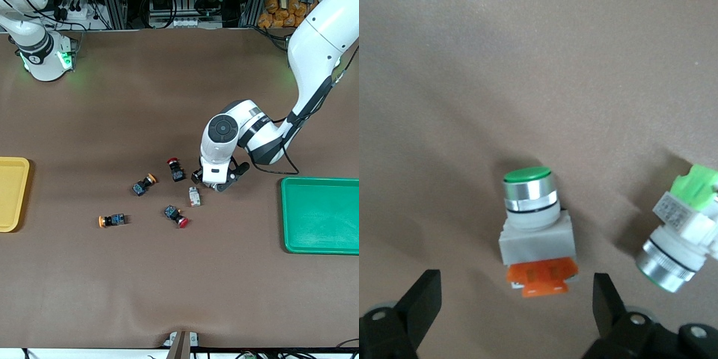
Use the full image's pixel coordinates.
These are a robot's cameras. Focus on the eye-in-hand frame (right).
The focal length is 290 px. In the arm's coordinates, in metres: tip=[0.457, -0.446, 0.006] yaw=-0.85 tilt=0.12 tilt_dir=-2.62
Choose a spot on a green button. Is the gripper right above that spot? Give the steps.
Green button: pixel (535, 228)
Going straight down, the gripper lands at: (519, 278)
Error right in the picture ≈ 0.011 m
Error up in the picture ≈ 0.043 m
Picture right, in the arm's axes = (cos(yaw), sin(yaw)) = (cos(-0.85), sin(-0.85)) = (0.660, -0.751)
Picture up, in the arm's axes = (-sin(yaw), cos(yaw)) = (0.751, 0.660)
Move = error right * picture right + error up * picture up = 0.011 * (0.660, -0.751) + 0.043 * (0.751, 0.660) = (0.040, 0.020) m
Target = tip + move = (0.457, -0.446) + (0.040, 0.020) = (0.497, -0.426) m
Length of the move = sqrt(0.040^2 + 0.020^2) = 0.045 m
Lined up (within 0.02 m)? 0.045 >= 0.02, so no
